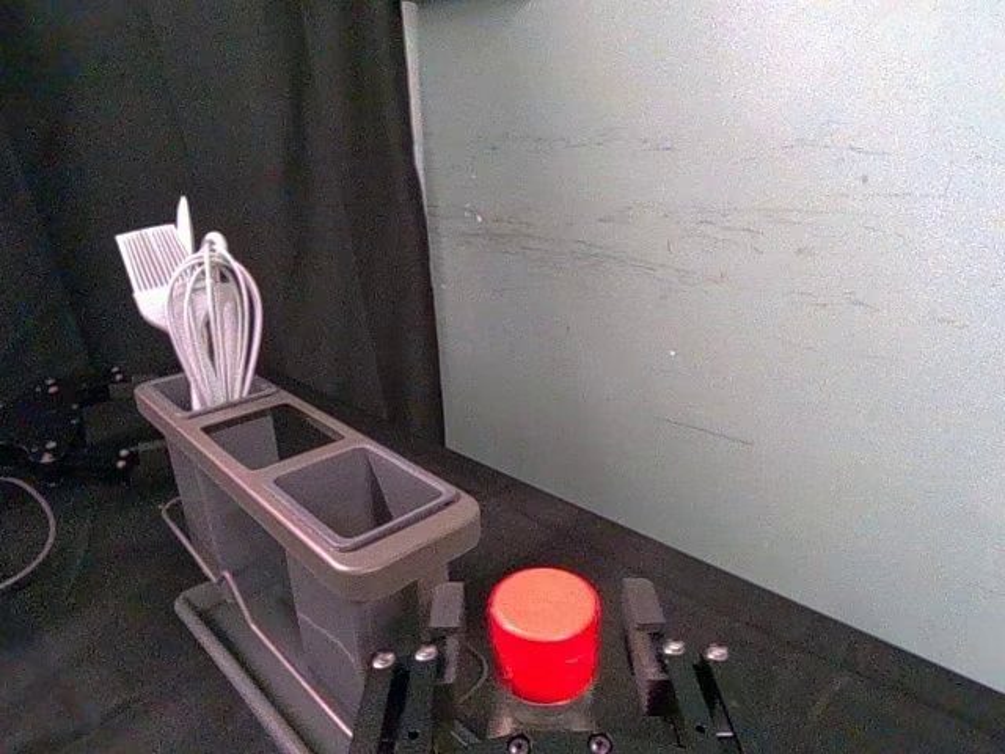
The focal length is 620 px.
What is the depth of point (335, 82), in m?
0.866
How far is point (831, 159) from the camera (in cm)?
57.8
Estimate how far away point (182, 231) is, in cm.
33.5
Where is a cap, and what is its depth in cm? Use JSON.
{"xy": [545, 636], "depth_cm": 14.0}
